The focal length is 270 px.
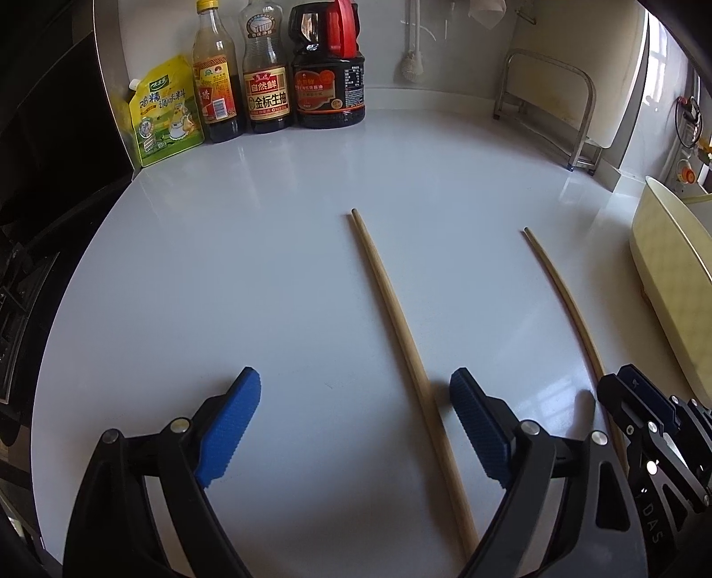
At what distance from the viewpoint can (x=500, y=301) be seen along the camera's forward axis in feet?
0.483

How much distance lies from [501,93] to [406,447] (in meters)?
0.586

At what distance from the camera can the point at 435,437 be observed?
0.343 ft

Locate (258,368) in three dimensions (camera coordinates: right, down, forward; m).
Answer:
(-0.048, 0.035, 0.126)

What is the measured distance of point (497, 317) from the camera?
0.141 meters

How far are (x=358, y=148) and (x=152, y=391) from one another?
11.54 inches

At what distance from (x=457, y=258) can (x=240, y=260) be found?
0.472 feet

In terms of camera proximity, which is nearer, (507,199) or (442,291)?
(442,291)

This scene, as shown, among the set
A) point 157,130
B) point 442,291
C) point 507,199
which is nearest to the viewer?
point 442,291

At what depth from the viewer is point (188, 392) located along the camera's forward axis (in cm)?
11.7

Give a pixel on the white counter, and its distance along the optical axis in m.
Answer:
(267, 266), 0.166 m

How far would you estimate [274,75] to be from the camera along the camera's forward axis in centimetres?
25.9

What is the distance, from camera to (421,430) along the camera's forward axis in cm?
10.8

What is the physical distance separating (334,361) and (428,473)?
0.225 feet

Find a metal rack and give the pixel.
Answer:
[551, 88]

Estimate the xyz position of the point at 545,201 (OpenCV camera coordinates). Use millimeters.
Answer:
(199, -100, 220)

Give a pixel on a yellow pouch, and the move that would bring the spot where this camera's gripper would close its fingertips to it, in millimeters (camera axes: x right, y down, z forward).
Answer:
(167, 111), offset (-295, -329, 145)

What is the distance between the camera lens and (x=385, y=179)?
0.746 ft

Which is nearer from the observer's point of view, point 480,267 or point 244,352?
point 244,352

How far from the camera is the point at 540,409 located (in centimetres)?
10.7
